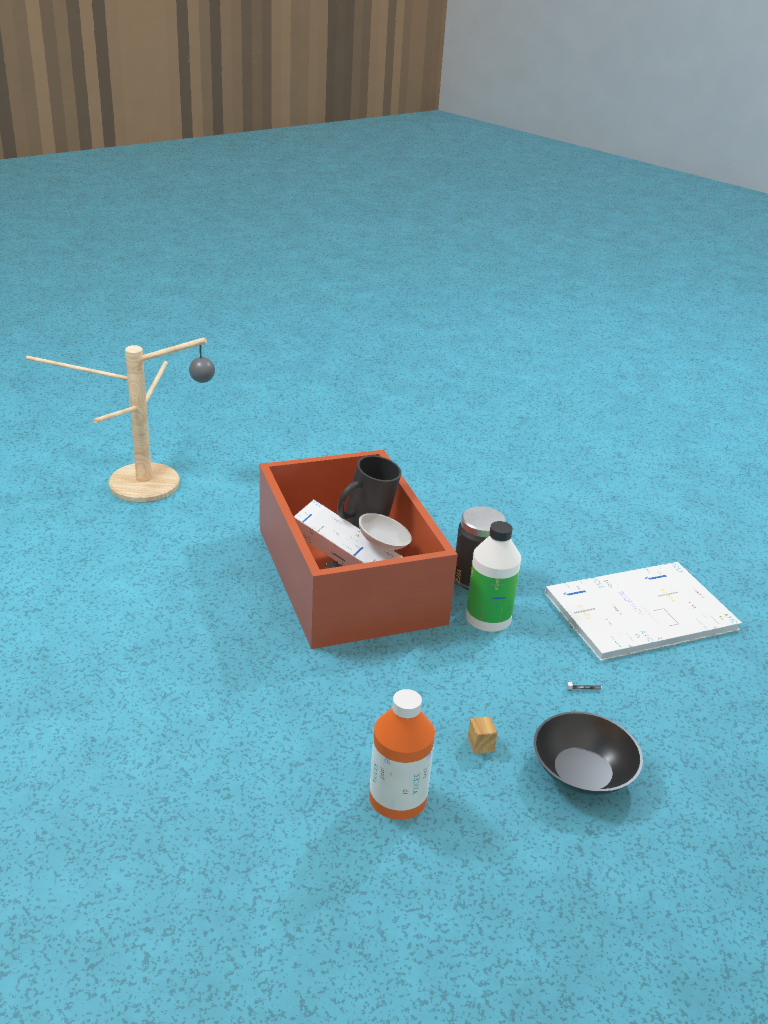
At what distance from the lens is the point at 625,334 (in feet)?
7.81

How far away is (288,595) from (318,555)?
10.9 cm

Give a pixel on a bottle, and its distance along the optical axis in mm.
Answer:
(401, 758), 1045 mm

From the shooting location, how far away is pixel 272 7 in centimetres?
390.3

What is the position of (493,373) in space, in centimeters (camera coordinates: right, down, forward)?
(23.6, -29.8, 213.9)

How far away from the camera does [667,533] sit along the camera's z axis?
5.350ft

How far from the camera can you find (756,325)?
2486 mm

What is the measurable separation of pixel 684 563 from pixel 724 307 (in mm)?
1266

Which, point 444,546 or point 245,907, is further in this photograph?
point 444,546

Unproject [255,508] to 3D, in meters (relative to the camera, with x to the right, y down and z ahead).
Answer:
(-0.209, -0.006, 1.621)

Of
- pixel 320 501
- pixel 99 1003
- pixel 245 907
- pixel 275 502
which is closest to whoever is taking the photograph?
pixel 99 1003

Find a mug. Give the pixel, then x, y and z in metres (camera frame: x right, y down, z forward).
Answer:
(370, 489), at (-0.019, -0.032, 1.410)

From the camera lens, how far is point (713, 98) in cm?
372.2

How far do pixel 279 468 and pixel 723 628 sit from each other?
687 mm

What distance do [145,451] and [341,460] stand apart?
13.08 inches

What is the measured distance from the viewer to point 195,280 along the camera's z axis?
252.4 cm

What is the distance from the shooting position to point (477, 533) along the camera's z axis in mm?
1407

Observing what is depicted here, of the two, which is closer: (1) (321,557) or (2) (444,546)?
(2) (444,546)

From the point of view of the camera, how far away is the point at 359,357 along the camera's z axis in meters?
2.17
